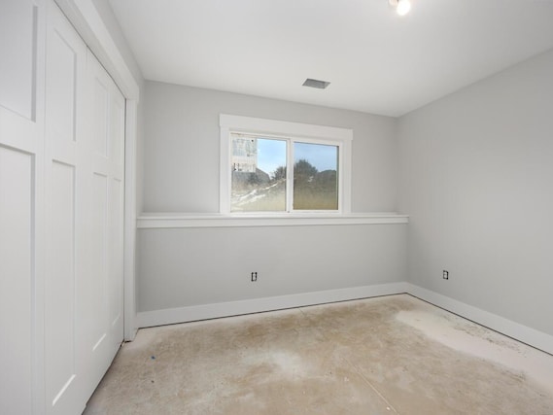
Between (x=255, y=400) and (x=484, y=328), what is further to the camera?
(x=484, y=328)

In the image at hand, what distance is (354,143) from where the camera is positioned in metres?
3.41

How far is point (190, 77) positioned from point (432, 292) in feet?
12.0

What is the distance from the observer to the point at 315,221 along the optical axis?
304cm

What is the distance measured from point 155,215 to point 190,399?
1.64m

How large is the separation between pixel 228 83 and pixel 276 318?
2.52 metres

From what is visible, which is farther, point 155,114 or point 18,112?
point 155,114

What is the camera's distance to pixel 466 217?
267cm

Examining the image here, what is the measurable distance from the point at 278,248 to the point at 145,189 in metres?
1.54

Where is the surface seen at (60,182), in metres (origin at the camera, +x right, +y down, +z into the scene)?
(-1.00, -0.12, 1.20)

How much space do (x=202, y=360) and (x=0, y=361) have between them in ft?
4.38

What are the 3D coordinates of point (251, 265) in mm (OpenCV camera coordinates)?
(-271, 639, 2789)

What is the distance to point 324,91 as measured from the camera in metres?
2.82

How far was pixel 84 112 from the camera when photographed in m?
1.41

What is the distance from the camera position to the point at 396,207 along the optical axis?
362 cm

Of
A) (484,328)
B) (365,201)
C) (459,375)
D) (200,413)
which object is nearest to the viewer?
(200,413)

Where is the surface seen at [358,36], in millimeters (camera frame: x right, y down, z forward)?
(624, -1300, 1898)

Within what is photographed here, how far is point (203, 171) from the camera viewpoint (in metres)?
2.81

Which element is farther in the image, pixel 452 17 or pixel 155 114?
pixel 155 114

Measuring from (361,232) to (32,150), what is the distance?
3071 mm

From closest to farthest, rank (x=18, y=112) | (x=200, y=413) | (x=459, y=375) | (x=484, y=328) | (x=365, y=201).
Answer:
(x=18, y=112), (x=200, y=413), (x=459, y=375), (x=484, y=328), (x=365, y=201)

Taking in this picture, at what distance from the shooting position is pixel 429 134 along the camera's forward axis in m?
3.10

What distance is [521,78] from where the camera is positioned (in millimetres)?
2178
